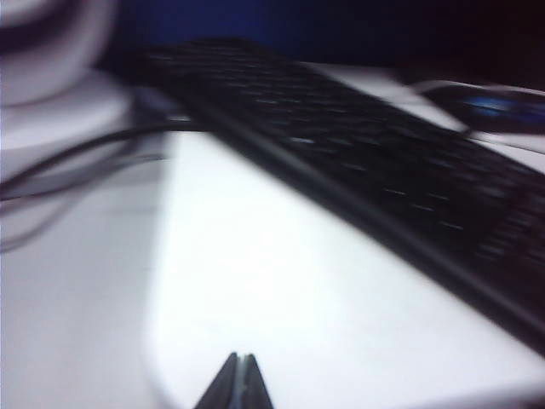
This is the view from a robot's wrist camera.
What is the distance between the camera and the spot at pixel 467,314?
~0.195 m.
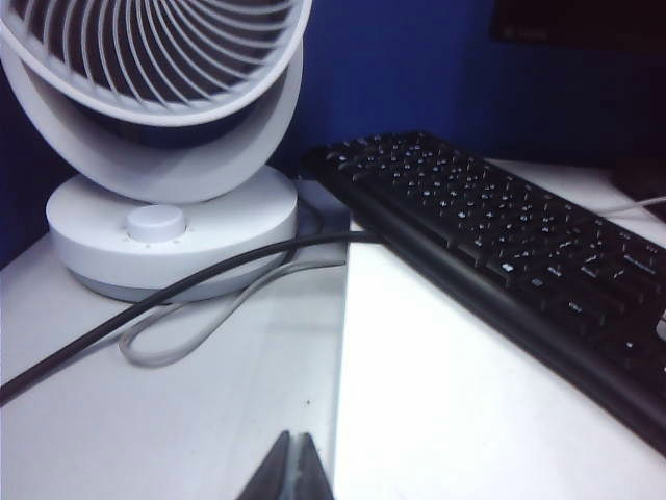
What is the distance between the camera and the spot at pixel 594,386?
~0.227 m.
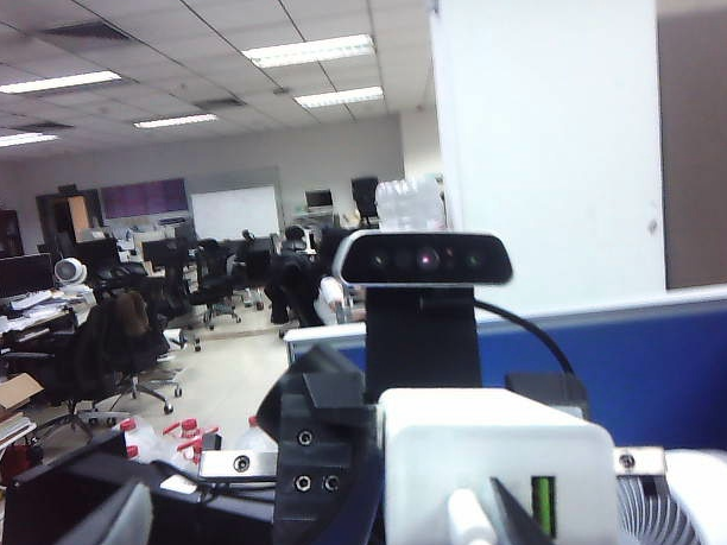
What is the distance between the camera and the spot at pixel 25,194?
~5.734 m.
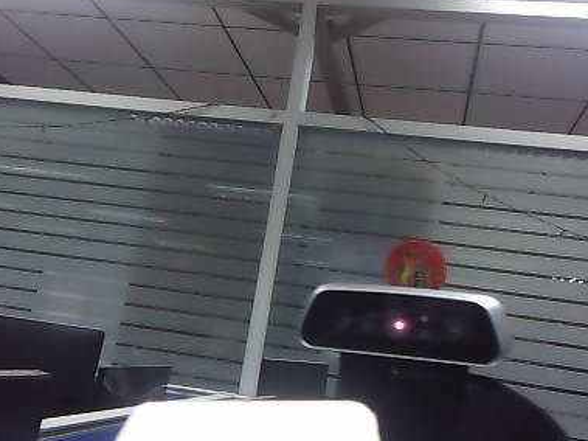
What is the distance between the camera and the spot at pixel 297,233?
~1.123 m.
